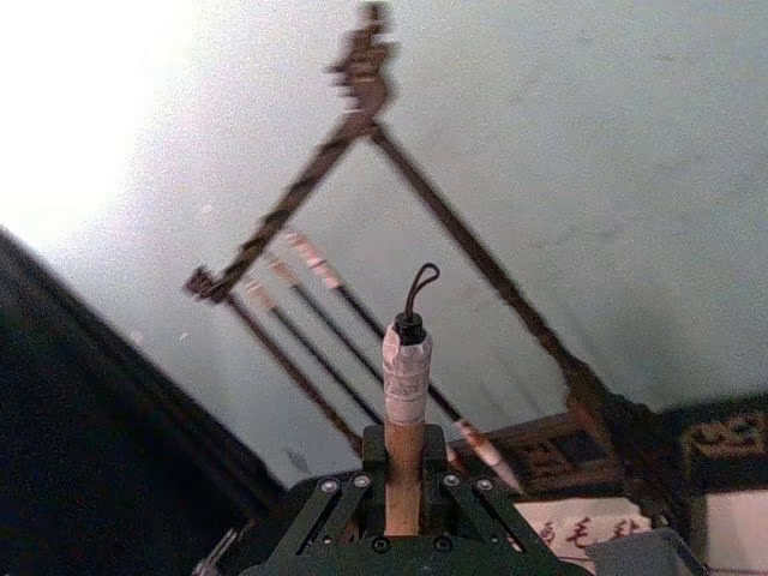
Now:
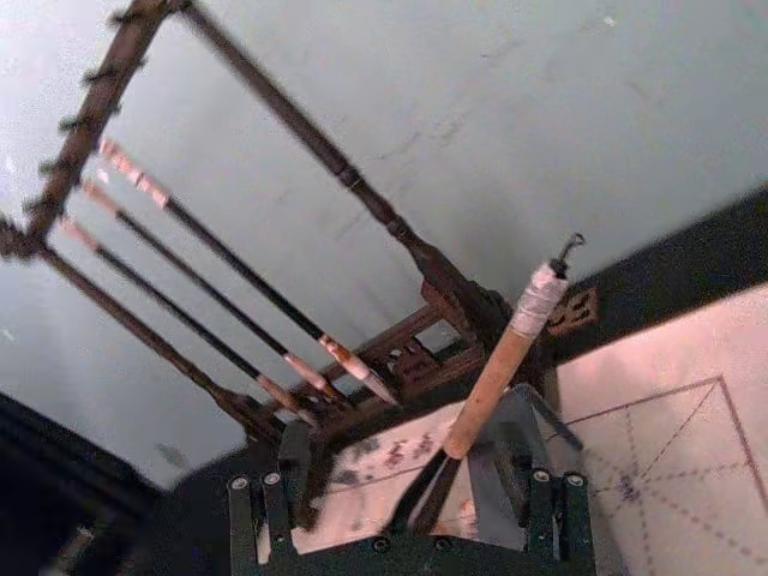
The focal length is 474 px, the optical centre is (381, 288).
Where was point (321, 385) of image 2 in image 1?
[451, 458]
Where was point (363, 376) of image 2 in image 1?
[494, 462]
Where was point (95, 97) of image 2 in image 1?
[290, 197]
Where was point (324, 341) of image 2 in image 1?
[461, 424]
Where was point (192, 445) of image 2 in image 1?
[316, 457]
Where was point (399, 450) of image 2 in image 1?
hidden
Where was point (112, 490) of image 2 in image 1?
[244, 479]
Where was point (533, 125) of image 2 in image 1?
[708, 236]
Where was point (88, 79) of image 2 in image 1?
[289, 187]
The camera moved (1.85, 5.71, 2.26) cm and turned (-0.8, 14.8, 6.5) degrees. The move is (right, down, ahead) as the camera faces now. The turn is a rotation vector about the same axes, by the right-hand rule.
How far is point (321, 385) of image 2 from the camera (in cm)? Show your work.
Match in image 1: (451, 458)
Lens distortion: small
Corrected for the turn = (451, 458) rotated by (0.8, -14.8, -6.5) degrees = (346, 447)
Parallax in y = 447 - 385 = 62 px
Pixels from centre = 447 - 288 = 159 px
Depth = (focal length × move down - pixels from centre × move ahead) / parallax = (474 × 5.71 - 159 × 2.26) / 62 = (2706.54 - 359.34) / 62 = 2347.2 / 62 = 37.9 cm
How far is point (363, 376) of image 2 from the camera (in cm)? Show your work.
Match in image 1: (494, 462)
Lens distortion: small
Corrected for the turn = (494, 462) rotated by (0.8, -14.8, -6.5) degrees = (387, 443)
Parallax in y = 443 - 376 = 67 px
Pixels from centre = 443 - 288 = 155 px
Depth = (focal length × move down - pixels from centre × move ahead) / parallax = (474 × 5.71 - 155 × 2.26) / 67 = (2706.54 - 350.3) / 67 = 2356.24 / 67 = 35.2 cm
